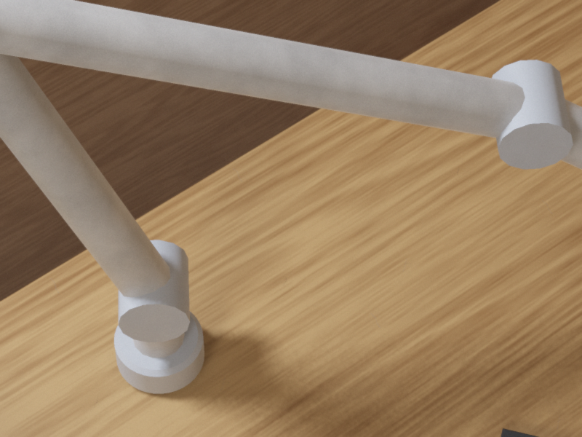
How far is the point at (178, 336) away from the point at (227, 333)?
A) 0.20 metres
B) 0.10 metres
B
Compare the point at (60, 186) with the point at (227, 333): which one is closer to the camera?
A) the point at (60, 186)
B) the point at (227, 333)
A
Less than 3 metres between the lens and the point at (205, 242)?
A) Yes
B) No
A
How far away does the point at (178, 336) sit from the point where this was shot?
A) 2.11 metres
B) 1.47 metres
B
Q: distance between the point at (205, 242) and the point at (60, 349)?
A) 0.16 metres
B) 0.29 metres
A
Along the viewing direction, how far away is the point at (60, 349)?
A) 1.56 metres
B) 3.09 metres
C) 0.79 metres
A
Based on this photo, what's the distance between the point at (60, 186) and the point at (538, 422)?
A) 0.32 metres
B) 0.46 metres
B
